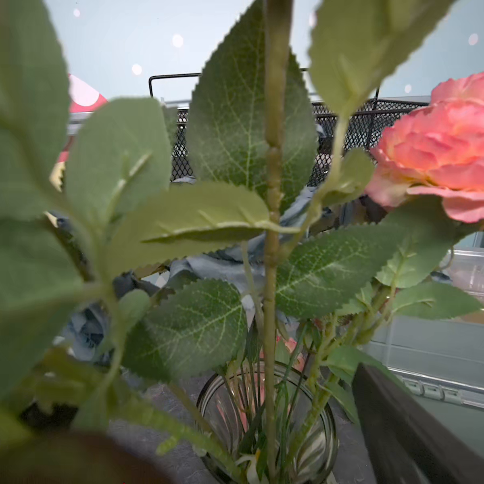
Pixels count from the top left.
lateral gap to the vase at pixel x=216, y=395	left by 0.001 metres
